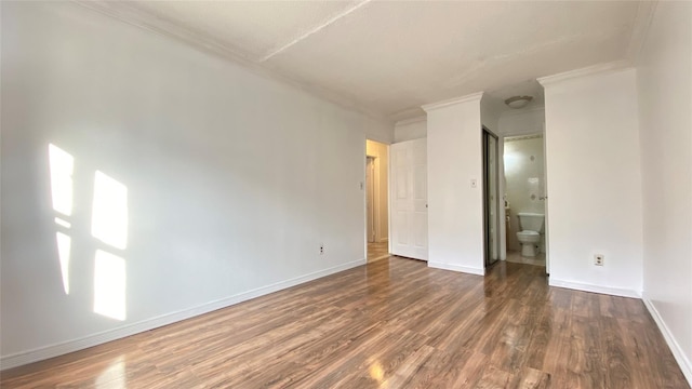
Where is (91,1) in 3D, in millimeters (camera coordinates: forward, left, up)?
(2066, 1791, 1357)

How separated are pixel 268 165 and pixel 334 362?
2124mm

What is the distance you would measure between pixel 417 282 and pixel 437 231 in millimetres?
1052

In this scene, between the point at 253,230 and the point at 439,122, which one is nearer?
the point at 253,230

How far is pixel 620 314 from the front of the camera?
2570mm

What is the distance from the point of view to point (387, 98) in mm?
4176

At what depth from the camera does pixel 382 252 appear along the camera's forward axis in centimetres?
559

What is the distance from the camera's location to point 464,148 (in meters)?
4.11

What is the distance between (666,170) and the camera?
208cm

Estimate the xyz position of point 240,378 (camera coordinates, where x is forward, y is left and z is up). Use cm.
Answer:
(171, 61, -107)

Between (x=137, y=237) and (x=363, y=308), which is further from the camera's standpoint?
(x=363, y=308)

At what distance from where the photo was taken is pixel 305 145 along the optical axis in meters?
3.70

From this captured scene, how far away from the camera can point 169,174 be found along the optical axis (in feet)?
8.16

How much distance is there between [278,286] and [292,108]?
82.6 inches

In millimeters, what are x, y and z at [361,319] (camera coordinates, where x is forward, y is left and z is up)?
(2518, -134, -1070)

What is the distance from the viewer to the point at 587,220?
3.24m

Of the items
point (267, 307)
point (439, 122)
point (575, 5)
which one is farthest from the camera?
point (439, 122)

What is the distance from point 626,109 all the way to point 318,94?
3.40m

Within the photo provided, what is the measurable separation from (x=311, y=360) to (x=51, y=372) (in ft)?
5.15

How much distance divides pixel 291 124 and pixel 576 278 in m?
3.71

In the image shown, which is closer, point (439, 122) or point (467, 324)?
point (467, 324)

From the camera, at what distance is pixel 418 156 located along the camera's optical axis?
4.90m

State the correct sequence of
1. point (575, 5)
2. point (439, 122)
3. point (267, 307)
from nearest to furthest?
point (575, 5), point (267, 307), point (439, 122)
